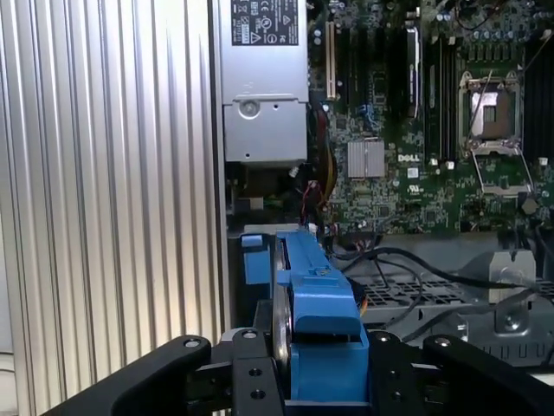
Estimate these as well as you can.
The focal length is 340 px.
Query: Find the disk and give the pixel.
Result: <315, 304>
